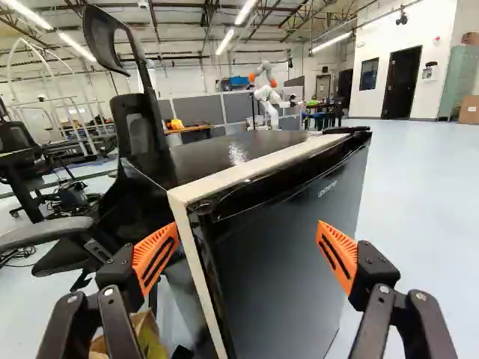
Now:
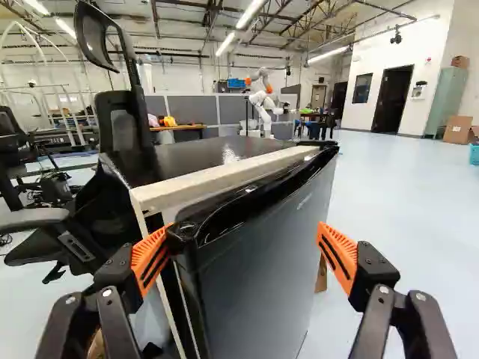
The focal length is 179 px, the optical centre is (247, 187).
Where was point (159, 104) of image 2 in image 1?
[165, 108]
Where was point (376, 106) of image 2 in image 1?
[385, 91]
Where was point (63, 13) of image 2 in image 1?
[65, 26]
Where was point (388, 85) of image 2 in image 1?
[396, 69]
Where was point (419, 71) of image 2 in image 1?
[428, 51]
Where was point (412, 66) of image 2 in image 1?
[420, 47]
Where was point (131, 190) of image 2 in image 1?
[168, 191]
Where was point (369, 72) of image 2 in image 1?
[375, 57]
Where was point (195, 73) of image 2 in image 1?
[197, 75]
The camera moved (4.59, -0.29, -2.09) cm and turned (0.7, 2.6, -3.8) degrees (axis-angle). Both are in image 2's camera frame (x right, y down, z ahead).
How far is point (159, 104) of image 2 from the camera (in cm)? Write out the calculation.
In image 1: (165, 108)
Lens distortion: small
With the camera's turn undone = (165, 108) rotated by (-0.7, -2.6, 3.8) degrees = (161, 103)
Shift in x = 161 − 159 = 2 px, too small to triangulate
Depth by eye ≈ 261.8 cm
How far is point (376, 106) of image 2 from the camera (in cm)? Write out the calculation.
In image 1: (385, 91)
Lens distortion: small
With the camera's turn undone = (385, 91) rotated by (-0.7, -2.6, 3.8) degrees = (377, 106)
Shift in x = 377 − 376 = 1 px, too small to triangulate
Depth by eye ≈ 579.2 cm
